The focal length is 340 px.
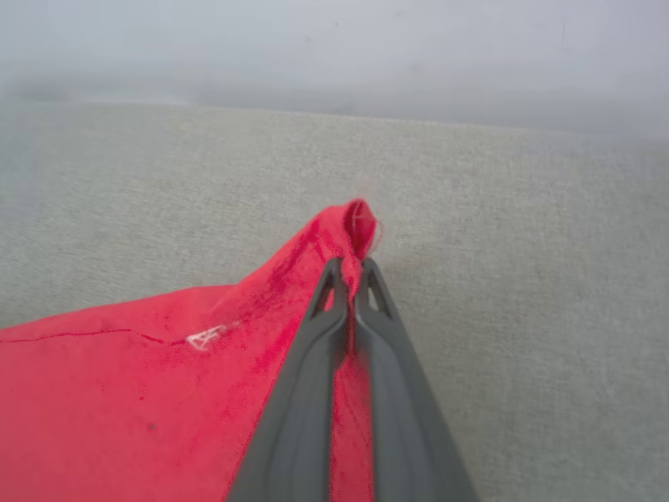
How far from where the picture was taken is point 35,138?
0.345 meters

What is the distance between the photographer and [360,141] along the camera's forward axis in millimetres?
268

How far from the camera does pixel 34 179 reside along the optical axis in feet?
1.032

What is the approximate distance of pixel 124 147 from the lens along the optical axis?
0.313 metres

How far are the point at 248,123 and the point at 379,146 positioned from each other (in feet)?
0.398

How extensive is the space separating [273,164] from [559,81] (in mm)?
317

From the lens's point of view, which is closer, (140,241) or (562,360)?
(562,360)

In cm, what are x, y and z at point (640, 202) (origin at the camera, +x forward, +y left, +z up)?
(20.6, -19.8, 3.1)

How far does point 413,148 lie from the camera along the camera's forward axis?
256 millimetres

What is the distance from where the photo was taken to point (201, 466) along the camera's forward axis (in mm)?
167

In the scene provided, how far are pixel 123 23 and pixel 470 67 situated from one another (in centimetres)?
40.3

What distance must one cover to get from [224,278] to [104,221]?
0.417 ft

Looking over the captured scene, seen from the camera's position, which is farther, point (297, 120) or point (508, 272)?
point (297, 120)

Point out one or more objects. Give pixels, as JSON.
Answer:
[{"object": "garment", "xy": [294, 307]}, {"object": "small white logo", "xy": [204, 338]}]

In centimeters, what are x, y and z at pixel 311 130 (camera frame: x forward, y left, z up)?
(28.3, 1.9, 10.1)

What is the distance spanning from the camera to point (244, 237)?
0.793ft

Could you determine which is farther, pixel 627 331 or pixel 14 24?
pixel 14 24

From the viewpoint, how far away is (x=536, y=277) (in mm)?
195
